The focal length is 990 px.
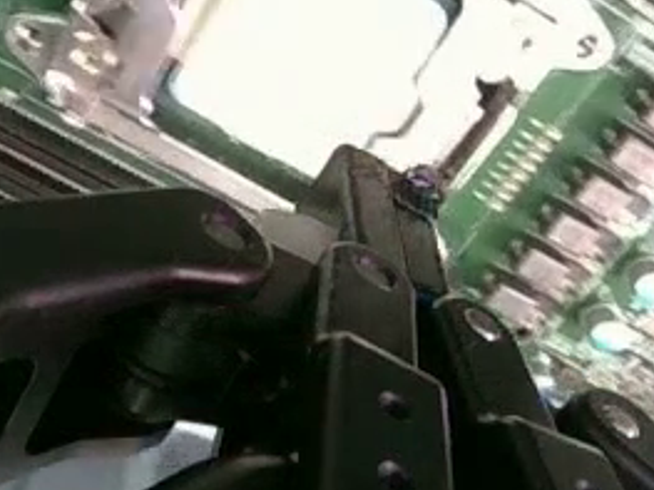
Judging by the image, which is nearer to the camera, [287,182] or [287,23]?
[287,23]

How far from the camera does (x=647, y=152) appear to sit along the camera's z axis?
0.652 ft

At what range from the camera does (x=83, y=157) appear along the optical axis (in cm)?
20.4

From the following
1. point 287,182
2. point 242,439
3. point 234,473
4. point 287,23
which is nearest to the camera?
point 234,473

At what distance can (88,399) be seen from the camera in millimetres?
104

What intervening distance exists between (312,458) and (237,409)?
0.099 ft

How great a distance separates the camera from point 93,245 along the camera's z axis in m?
0.10

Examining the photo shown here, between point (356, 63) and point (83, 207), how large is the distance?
0.10 metres

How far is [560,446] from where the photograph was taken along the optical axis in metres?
0.10

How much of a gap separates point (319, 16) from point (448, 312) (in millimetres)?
78

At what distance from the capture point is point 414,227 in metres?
0.15

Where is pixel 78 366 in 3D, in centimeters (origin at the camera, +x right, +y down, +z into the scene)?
(-2.7, 1.3, 10.6)

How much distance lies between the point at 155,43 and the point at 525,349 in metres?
0.11

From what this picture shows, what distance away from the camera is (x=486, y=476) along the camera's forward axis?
0.334ft

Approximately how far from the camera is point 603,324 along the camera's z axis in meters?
0.22

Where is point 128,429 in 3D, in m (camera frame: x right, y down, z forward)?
(-0.022, 0.020, 0.106)

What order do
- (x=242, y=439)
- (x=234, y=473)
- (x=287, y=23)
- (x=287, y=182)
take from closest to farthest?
(x=234, y=473) < (x=242, y=439) < (x=287, y=23) < (x=287, y=182)

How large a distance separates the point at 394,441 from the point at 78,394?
0.120 ft

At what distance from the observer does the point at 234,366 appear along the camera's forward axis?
4.35 inches

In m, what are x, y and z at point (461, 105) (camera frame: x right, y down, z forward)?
(0.026, -0.027, 0.194)

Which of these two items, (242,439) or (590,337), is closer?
(242,439)

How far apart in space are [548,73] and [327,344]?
11.6 cm

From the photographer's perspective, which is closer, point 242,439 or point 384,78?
point 242,439
